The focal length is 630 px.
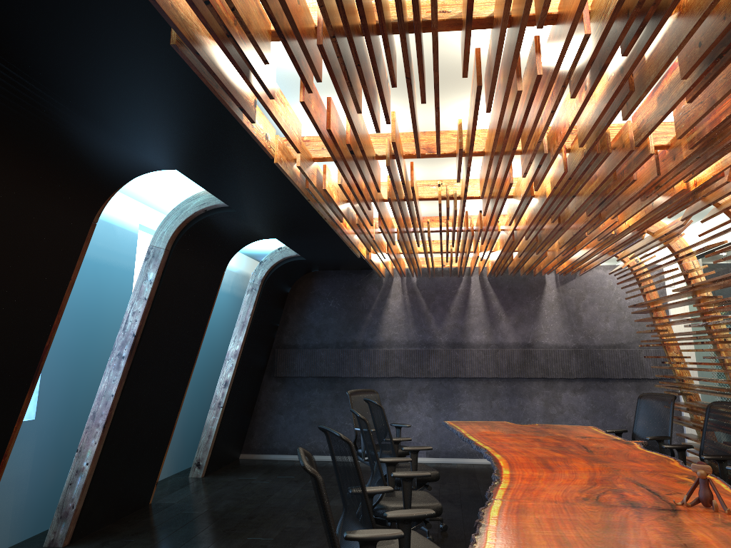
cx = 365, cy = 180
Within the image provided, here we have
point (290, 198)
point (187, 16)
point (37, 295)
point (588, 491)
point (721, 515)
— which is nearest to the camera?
point (187, 16)

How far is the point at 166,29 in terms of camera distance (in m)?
2.80

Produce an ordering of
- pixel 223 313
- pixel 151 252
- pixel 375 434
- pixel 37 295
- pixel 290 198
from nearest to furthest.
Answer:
pixel 37 295
pixel 290 198
pixel 151 252
pixel 375 434
pixel 223 313

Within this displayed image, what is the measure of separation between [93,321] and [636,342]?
26.3ft

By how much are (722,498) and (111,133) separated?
4219mm

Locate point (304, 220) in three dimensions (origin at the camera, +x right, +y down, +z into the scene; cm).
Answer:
(-66, 44, 672)

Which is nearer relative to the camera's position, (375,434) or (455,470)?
(375,434)

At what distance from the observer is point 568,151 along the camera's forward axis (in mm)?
4607

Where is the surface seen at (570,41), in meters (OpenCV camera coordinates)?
(0.86, -0.58, 2.63)

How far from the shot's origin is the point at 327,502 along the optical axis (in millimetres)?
2510

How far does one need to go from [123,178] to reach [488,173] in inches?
109

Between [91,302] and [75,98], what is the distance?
13.5 feet

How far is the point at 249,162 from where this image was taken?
4.68 meters

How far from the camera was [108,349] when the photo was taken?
728cm

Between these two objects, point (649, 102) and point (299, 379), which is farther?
point (299, 379)

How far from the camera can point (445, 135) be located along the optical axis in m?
4.68

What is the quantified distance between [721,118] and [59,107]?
379cm

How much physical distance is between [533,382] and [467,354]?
1120mm

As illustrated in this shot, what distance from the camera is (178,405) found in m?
7.30

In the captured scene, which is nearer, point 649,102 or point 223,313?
point 649,102

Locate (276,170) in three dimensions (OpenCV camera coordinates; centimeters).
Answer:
(-70, -7, 490)

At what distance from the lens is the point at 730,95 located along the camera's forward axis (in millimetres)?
3395

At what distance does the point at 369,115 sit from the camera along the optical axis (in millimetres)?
5203
